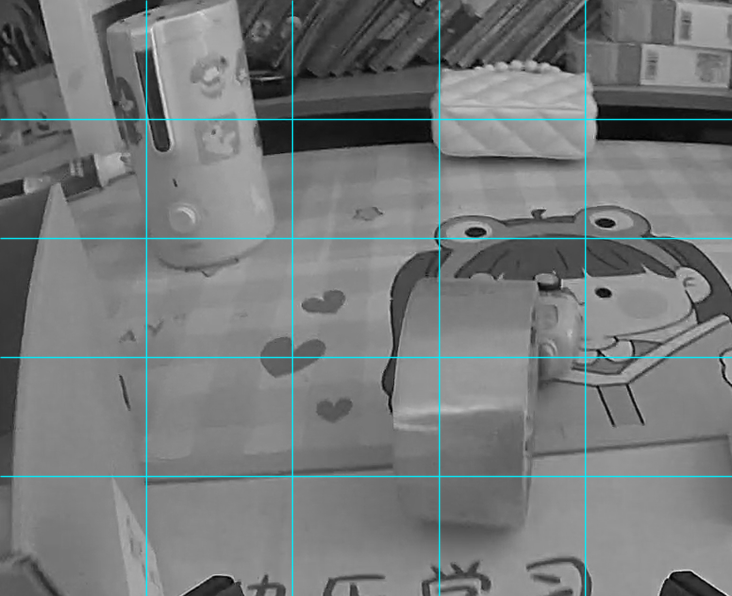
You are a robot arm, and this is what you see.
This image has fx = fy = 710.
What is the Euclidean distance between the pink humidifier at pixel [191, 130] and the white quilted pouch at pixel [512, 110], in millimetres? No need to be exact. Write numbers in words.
Two hundred thirty-eight millimetres.
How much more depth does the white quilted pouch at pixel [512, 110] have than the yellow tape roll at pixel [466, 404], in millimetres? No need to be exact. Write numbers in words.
Two hundred ninety-one millimetres.
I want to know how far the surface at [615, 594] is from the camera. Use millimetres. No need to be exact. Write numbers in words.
Two hundred twenty-two millimetres.
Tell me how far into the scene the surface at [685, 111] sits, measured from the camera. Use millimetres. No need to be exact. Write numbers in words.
Five hundred seventy-nine millimetres.
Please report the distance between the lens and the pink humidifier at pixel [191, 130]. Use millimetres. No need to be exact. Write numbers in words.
Four hundred five millimetres.
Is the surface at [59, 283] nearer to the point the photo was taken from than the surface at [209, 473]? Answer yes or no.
Yes.
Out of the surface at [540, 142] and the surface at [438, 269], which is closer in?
The surface at [438, 269].
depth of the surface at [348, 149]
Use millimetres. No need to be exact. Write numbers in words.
Five hundred ninety-eight millimetres.
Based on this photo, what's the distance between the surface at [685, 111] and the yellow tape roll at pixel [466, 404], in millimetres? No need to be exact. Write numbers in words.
Four hundred eighty-eight millimetres.
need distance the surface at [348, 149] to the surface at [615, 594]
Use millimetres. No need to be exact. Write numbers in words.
Four hundred fifty-three millimetres.
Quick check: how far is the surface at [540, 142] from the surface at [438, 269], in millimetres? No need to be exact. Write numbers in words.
One hundred sixty-seven millimetres.
